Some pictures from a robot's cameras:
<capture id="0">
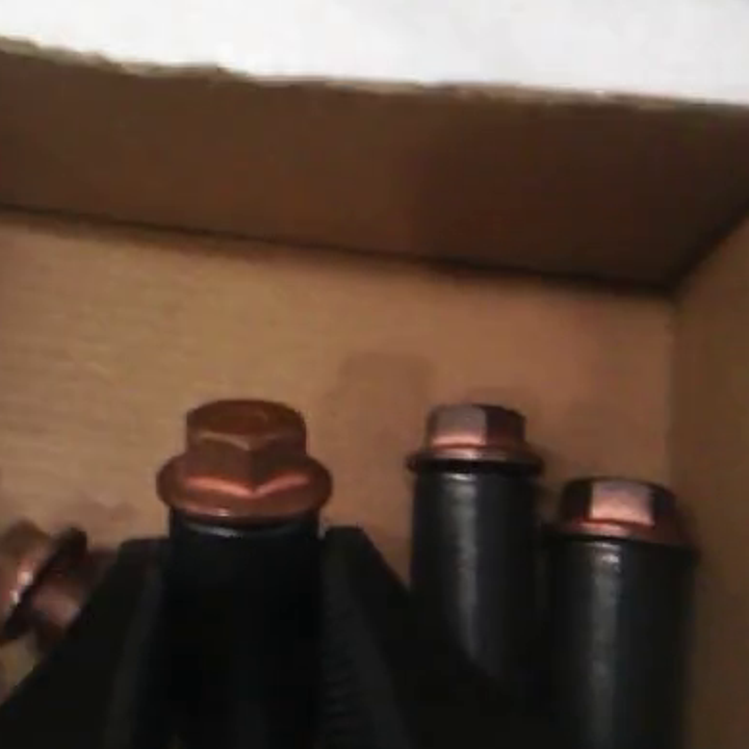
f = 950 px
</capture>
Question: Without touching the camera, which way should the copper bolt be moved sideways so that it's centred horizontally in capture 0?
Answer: right

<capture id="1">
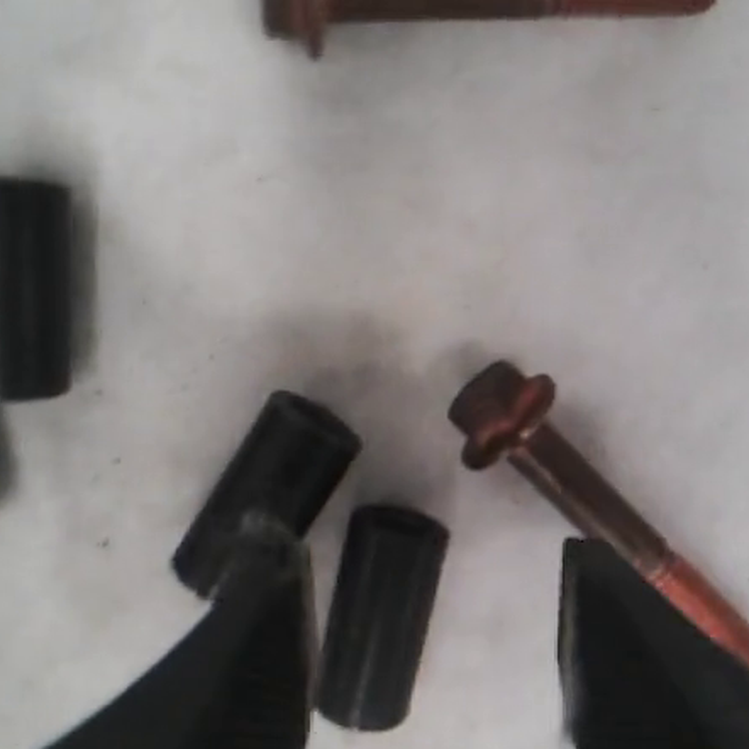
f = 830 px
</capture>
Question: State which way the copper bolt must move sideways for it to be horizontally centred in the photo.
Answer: left

